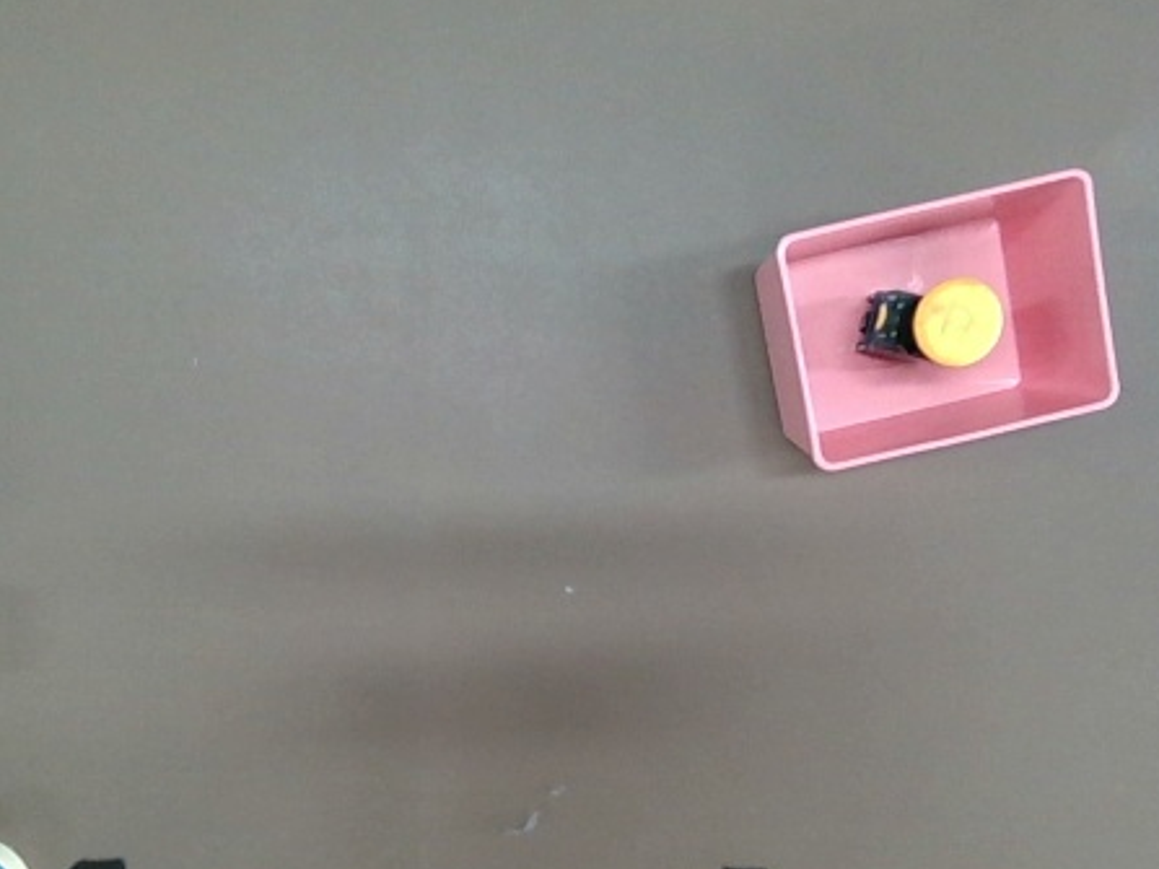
Does the width of the yellow button at (x=955, y=317) exceed 2.6cm? True or false? true
